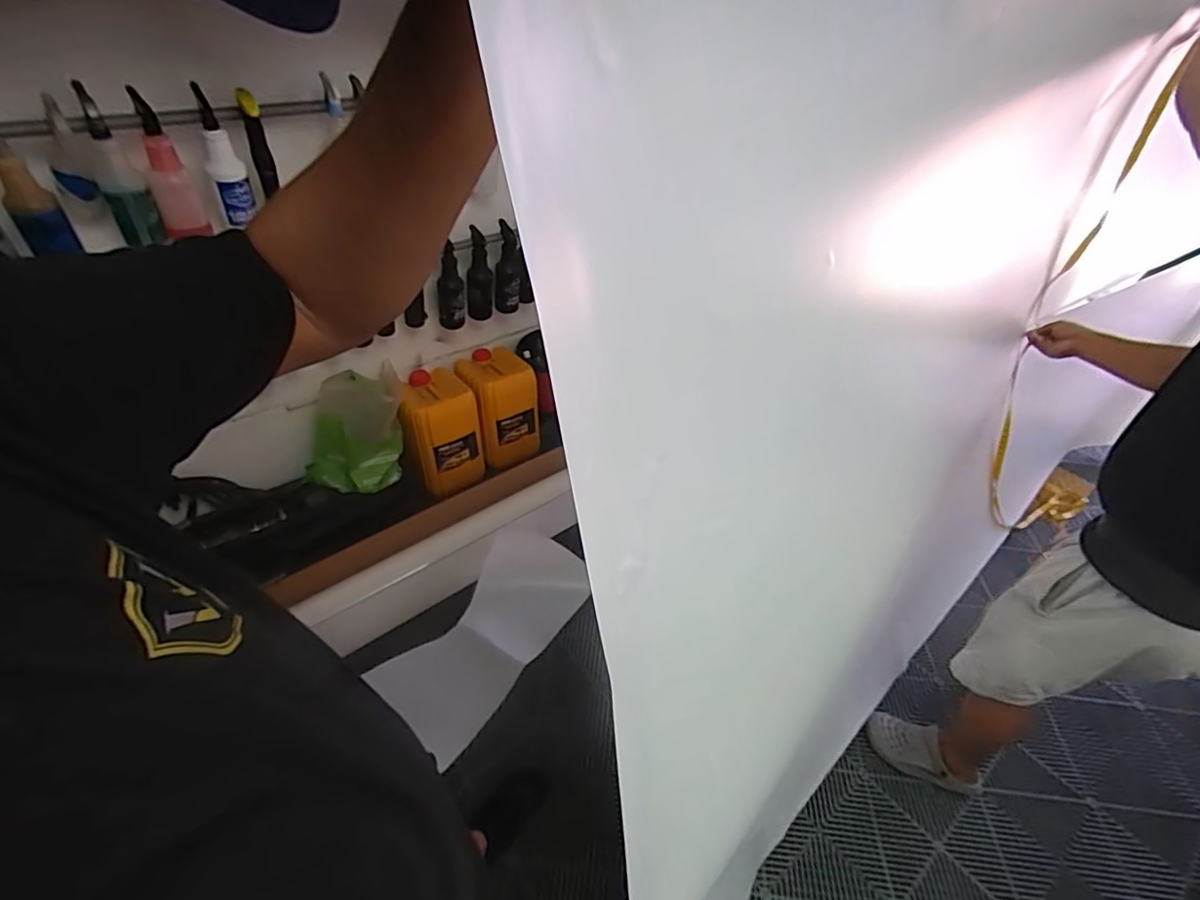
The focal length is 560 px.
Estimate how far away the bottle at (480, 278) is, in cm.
183.5
